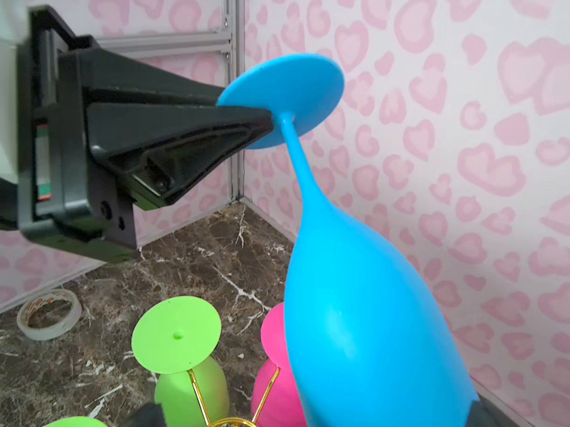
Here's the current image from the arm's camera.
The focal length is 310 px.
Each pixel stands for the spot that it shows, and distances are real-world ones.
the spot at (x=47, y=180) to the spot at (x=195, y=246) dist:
68.9 cm.
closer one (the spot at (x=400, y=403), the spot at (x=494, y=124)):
The spot at (x=400, y=403).
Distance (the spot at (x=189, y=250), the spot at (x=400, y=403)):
73.3 cm.
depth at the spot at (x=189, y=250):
78.5 cm.
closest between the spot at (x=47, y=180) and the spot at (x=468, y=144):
The spot at (x=47, y=180).
